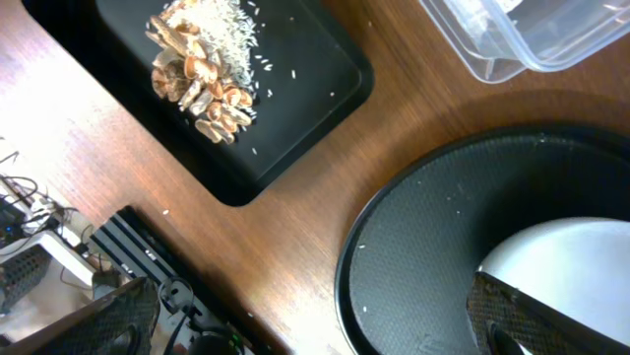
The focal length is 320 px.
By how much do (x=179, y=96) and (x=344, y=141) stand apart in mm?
164

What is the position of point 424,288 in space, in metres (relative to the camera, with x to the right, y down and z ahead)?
(0.122, 0.123, 0.357)

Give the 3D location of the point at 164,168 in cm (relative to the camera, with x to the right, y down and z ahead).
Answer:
(-16.6, -1.1, 35.0)

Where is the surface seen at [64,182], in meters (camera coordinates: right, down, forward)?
(-0.295, 0.005, 0.371)

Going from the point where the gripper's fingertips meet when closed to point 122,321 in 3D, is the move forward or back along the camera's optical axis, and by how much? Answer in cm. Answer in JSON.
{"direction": "back", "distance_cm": 1.8}

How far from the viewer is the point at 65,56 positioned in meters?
0.322

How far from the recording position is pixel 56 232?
127.2 cm

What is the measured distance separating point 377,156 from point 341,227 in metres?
0.088

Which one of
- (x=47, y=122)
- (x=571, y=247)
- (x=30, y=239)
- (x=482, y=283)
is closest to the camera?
(x=482, y=283)

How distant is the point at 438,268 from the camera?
34.7 cm

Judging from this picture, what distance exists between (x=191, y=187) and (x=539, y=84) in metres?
0.357

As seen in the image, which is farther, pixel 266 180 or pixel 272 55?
pixel 266 180

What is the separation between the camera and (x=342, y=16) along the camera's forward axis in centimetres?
28.2

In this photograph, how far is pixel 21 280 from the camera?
1.210m

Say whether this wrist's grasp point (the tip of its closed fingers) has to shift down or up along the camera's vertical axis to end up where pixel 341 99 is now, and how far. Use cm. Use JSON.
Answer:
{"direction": "up", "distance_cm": 10.9}

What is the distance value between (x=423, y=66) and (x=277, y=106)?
14.1 centimetres

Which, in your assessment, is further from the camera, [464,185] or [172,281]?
[172,281]

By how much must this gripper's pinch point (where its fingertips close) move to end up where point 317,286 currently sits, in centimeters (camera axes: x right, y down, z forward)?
(0.3, 9.3, 28.1)

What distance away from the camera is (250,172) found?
339 mm

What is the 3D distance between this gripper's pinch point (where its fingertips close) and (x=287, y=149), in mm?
241

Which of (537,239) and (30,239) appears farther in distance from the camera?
(30,239)

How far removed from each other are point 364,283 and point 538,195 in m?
0.199

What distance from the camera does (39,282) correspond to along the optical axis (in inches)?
51.63

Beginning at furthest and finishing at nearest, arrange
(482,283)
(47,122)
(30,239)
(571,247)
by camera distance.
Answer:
(30,239) → (47,122) → (571,247) → (482,283)

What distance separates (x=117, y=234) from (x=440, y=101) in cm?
37.5

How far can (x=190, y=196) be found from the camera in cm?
35.8

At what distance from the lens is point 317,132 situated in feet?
1.023
